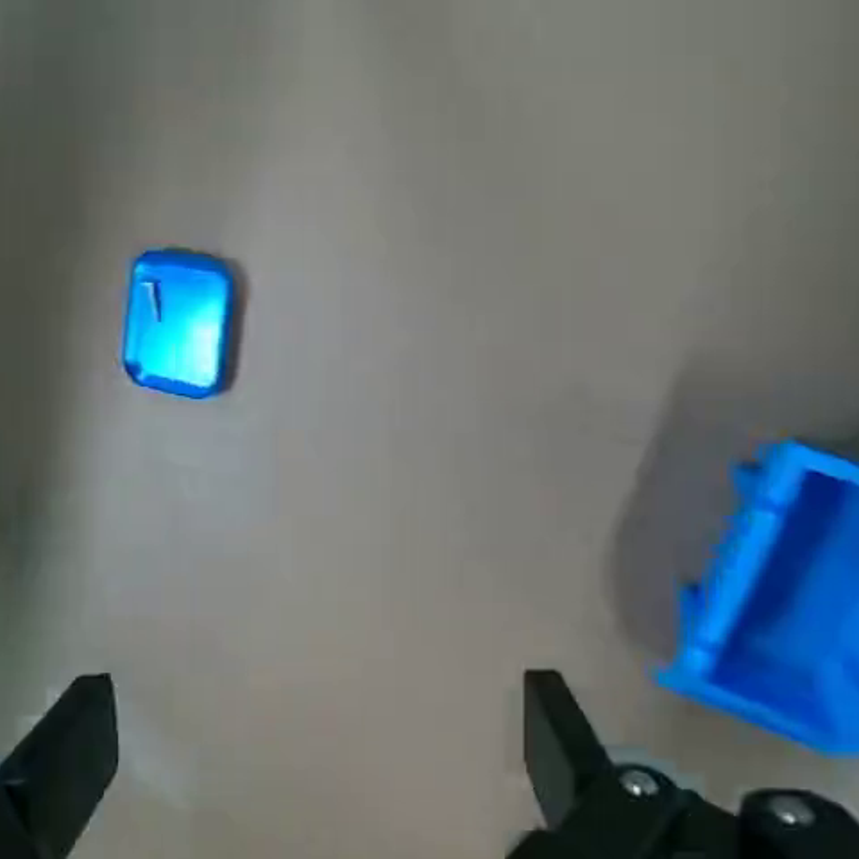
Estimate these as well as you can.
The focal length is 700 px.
Operator check: the small blue tray at pixel [809, 618] left or right of TCP?

Right

Compute the depth of the small blue tray at pixel [809, 618] in camera coordinates.

Roughly 43.4 centimeters

